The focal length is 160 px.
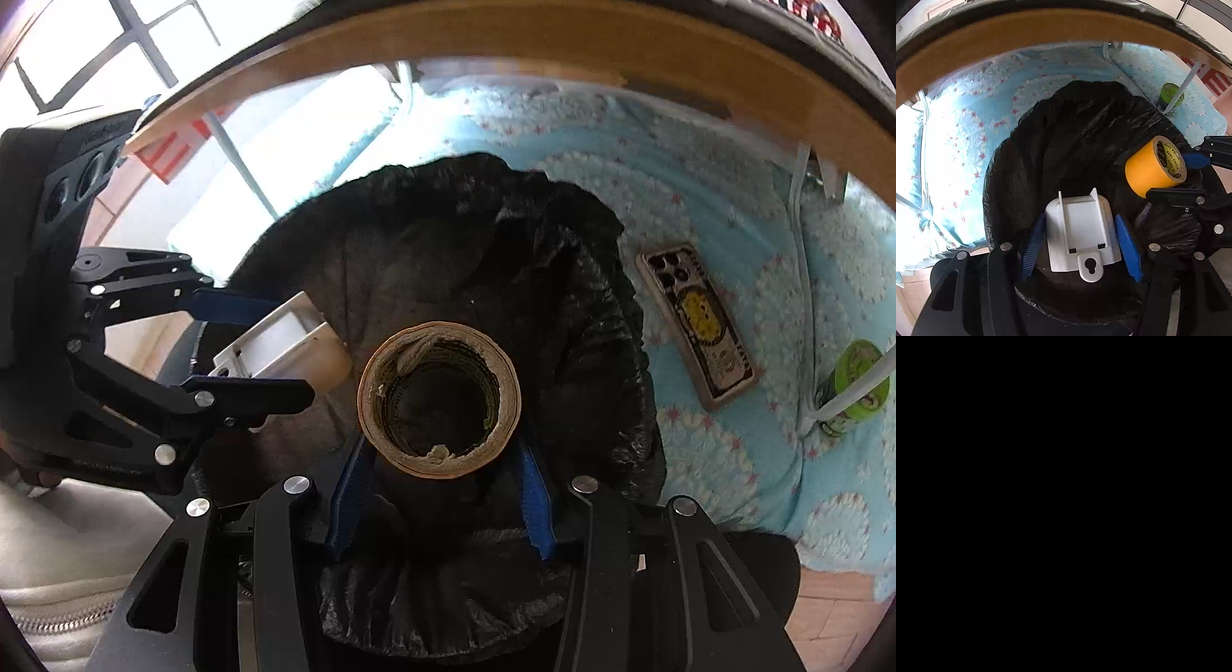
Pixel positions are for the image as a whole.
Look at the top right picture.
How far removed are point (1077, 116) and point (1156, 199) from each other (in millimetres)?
107

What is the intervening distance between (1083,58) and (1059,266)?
0.55 m

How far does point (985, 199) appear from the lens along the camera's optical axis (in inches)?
4.01

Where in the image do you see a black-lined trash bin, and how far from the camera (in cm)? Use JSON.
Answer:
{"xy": [1076, 134], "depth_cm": 16.4}

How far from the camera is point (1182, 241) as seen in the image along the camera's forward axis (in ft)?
0.45

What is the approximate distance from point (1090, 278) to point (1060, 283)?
0.08 m

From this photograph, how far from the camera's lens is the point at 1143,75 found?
0.46 m

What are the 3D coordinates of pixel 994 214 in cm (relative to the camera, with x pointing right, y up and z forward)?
(-5.1, -3.3, 10.4)

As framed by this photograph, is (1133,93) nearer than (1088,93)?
No

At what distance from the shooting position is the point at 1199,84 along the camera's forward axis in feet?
1.78

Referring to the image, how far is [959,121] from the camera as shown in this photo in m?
0.30

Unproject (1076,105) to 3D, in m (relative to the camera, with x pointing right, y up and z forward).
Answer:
(0.011, 0.060, 0.144)

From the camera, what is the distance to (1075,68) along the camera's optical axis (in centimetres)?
39.9

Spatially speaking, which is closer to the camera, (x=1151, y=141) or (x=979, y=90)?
(x=1151, y=141)

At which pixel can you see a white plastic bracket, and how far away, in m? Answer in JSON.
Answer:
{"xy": [1081, 233], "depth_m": 0.099}

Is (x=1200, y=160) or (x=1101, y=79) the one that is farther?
(x=1101, y=79)

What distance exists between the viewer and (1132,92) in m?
0.40

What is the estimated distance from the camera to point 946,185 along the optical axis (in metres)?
0.26

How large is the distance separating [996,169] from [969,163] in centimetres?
21.7
